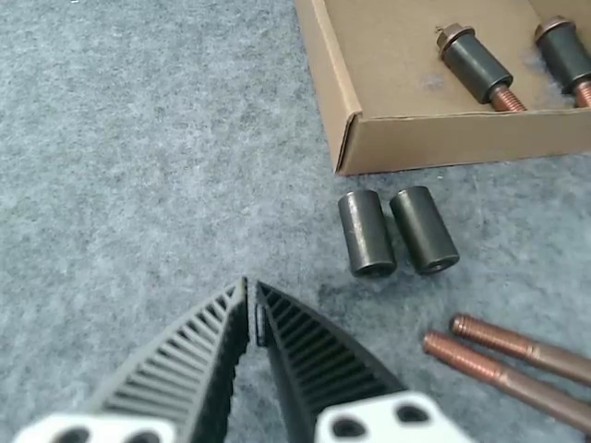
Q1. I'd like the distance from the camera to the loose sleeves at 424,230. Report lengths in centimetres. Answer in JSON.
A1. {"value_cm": 16.0}

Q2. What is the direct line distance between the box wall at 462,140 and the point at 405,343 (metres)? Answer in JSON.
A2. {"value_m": 0.088}

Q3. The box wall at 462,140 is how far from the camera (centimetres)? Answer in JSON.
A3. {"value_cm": 17.9}

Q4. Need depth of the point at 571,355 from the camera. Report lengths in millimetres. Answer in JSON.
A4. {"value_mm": 149}

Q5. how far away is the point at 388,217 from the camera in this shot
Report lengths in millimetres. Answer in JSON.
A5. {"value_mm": 184}

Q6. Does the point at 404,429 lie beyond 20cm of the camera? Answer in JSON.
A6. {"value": false}

